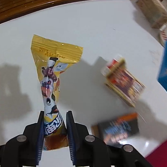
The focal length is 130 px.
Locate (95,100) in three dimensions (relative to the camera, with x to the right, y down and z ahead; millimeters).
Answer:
(27, 36, 267)

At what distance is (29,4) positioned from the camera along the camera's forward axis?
0.551 m

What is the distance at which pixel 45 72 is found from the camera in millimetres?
85

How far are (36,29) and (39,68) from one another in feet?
0.809

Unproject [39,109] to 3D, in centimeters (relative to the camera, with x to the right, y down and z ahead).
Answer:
(-8.7, 5.3, 23.8)

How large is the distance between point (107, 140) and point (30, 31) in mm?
308

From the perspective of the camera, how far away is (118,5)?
367mm

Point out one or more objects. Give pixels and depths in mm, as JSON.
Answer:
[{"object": "small yellow-edged box", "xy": [124, 80], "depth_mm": 270}, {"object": "dark packet", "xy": [118, 127], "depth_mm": 234}, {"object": "yellow snack wrapper", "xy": [51, 72], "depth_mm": 85}]

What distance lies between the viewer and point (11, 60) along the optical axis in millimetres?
250

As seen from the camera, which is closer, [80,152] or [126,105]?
[80,152]

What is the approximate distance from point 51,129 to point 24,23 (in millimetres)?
304

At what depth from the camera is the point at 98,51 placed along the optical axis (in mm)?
298

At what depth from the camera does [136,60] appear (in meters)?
0.316

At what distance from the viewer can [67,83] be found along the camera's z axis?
0.866 feet

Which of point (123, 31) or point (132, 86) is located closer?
point (132, 86)

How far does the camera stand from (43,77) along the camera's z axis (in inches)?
3.36

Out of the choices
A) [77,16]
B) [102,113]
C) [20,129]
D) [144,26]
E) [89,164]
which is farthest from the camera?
[144,26]

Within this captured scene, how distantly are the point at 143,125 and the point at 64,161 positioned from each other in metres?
0.201
